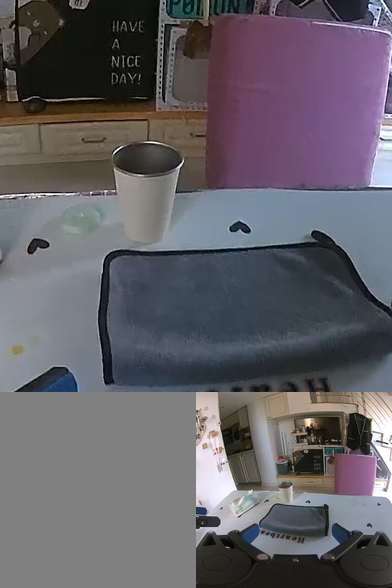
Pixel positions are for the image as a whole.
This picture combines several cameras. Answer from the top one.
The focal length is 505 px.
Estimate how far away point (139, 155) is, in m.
0.58
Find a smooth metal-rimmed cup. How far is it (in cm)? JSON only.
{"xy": [147, 192], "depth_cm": 55.6}
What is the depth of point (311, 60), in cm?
185.9
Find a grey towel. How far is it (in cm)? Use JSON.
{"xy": [245, 313], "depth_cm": 52.0}
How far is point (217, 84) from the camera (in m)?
1.87
